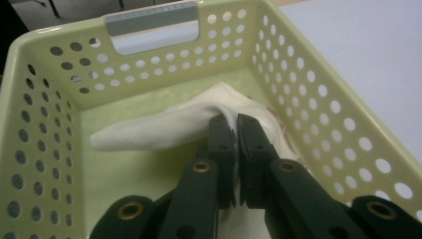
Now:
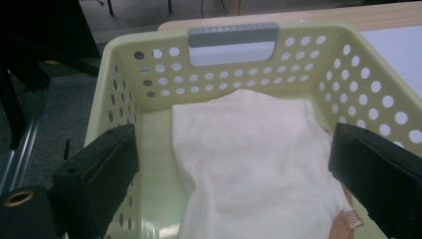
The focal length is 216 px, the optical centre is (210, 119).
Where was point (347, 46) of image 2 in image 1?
[265, 16]
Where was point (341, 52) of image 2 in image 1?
[262, 23]
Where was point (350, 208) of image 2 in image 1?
hidden
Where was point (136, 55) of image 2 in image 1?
[53, 50]
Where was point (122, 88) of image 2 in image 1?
[44, 86]
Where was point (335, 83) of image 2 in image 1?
[263, 54]
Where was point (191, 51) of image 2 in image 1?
[113, 40]
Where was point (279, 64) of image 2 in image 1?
[208, 42]
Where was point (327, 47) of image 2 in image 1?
[250, 20]
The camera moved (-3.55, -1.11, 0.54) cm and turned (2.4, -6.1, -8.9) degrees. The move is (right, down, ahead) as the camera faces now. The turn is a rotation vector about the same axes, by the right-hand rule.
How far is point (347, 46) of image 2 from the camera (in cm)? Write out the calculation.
Same point in image 1: (265, 16)
Lens distortion: small
With the camera's turn undone = (265, 16) rotated by (-2.4, 6.1, 8.9) degrees = (304, 35)
Shift in x = 304 - 347 = -43 px
Pixels from centre = 304 - 210 = 94 px
Depth = (focal length * move right - pixels from centre * move ahead) / shift = (216 * (-3.55) - 94 * 0.54) / (-43) = (-766.8 - 50.76) / (-43) = -817.56 / (-43) = 19.0 cm
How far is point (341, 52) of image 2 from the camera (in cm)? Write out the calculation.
Same point in image 1: (262, 23)
Lens distortion: small
With the camera's turn undone = (262, 23) rotated by (-2.4, 6.1, 8.9) degrees = (300, 42)
Shift in x = 300 - 341 = -41 px
Pixels from centre = 300 - 210 = 90 px
Depth = (focal length * move right - pixels from centre * move ahead) / shift = (216 * (-3.55) - 90 * 0.54) / (-41) = (-766.8 - 48.6) / (-41) = -815.4 / (-41) = 19.9 cm
